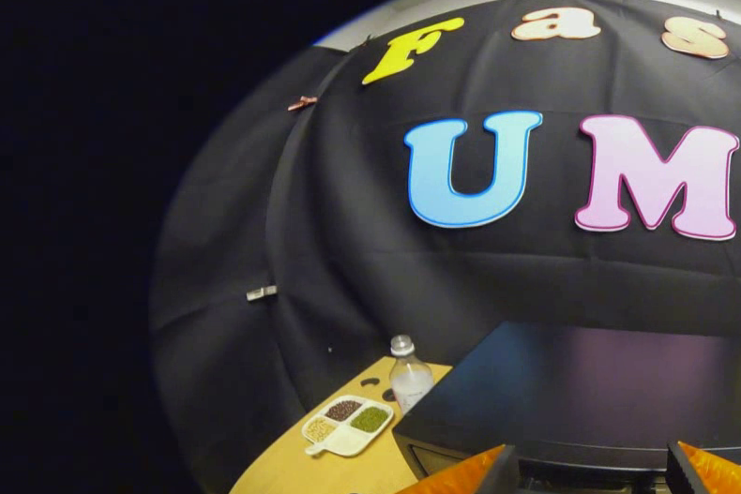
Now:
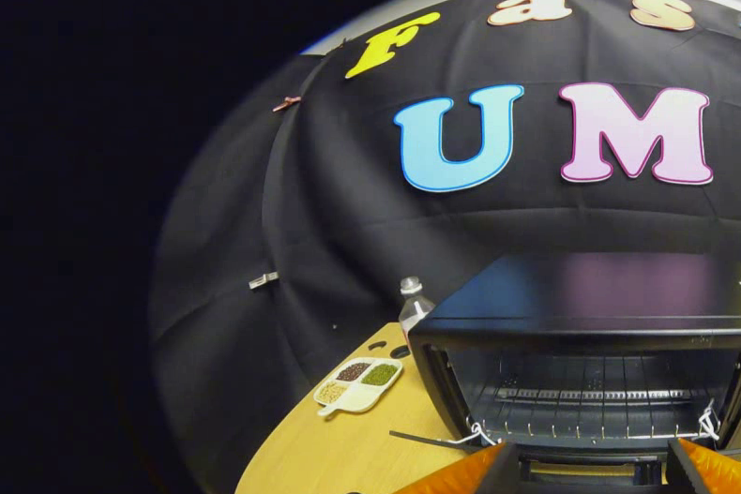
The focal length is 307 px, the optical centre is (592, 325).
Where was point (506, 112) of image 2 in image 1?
[521, 142]
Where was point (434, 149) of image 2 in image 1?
[443, 178]
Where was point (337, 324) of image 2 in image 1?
[332, 348]
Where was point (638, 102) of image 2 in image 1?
[663, 142]
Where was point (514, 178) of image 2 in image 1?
[524, 219]
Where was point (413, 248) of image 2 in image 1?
[414, 285]
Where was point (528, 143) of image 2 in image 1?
[543, 181]
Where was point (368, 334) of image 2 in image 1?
[361, 367]
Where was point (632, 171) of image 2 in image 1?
[651, 221]
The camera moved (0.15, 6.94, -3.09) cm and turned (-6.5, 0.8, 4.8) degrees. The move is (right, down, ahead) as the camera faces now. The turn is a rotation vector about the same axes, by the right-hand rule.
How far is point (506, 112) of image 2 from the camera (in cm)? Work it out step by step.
Match in image 1: (521, 142)
Lens distortion: too large to triangulate
Depth by eye: about 51.0 cm
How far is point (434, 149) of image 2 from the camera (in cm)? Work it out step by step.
Match in image 1: (443, 178)
Lens distortion: too large to triangulate
Depth by eye: about 52.8 cm
